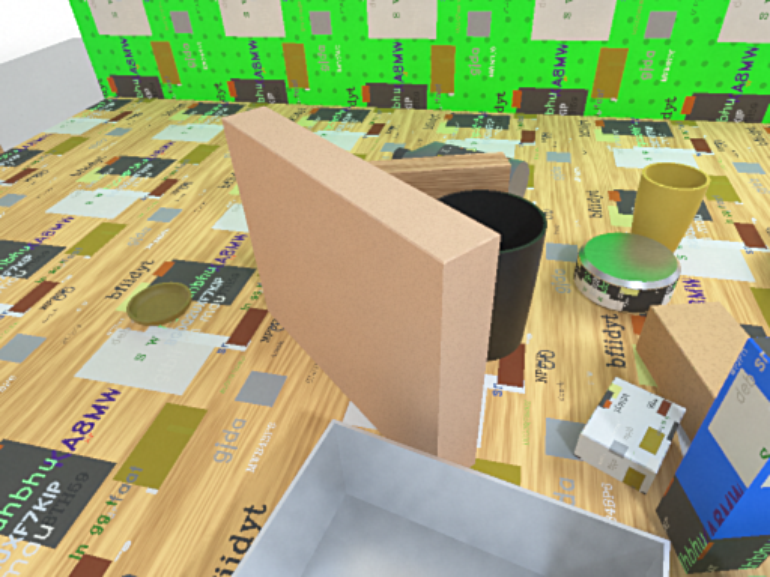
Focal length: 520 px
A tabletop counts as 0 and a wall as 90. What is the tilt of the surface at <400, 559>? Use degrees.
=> 0
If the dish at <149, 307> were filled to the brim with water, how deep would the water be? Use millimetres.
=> 8
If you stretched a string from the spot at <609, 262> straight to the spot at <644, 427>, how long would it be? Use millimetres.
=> 170
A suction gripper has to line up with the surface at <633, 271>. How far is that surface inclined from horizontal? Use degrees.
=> 0
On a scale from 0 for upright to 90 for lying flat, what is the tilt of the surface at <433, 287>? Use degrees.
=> 0
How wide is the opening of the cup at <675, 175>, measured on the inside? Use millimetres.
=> 51
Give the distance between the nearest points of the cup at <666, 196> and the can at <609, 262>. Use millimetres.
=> 11
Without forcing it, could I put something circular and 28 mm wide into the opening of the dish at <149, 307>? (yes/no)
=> Yes
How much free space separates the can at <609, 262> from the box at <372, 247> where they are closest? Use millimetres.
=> 195
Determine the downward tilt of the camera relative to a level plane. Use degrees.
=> 38
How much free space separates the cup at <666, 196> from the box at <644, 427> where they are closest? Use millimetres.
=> 193
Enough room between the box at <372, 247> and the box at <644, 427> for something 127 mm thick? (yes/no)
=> No
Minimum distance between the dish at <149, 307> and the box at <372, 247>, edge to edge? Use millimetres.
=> 72
